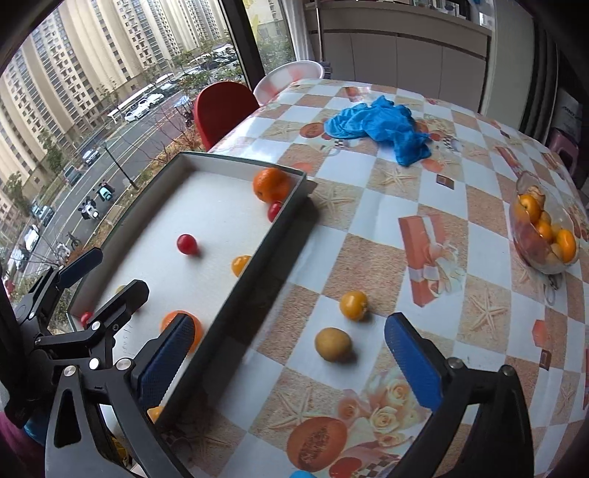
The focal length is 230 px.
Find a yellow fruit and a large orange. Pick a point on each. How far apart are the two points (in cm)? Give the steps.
Yellow fruit: pixel (354, 301), depth ≈ 15.6 cm
Large orange: pixel (271, 183), depth ≈ 21.5 cm
Offset in the image plane ≈ 12.2 cm
Depth offset = 21.5 − 15.6 = 5.9 cm
Distance = √(offset in the image plane² + depth offset²) = √(12.2² + 5.9²) = 13.6 cm
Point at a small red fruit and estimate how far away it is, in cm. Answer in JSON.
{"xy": [275, 208], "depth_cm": 21.2}
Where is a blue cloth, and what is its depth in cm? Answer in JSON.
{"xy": [383, 121], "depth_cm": 25.1}
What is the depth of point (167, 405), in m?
0.123
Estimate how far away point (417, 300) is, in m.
0.162
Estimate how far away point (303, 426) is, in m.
0.130
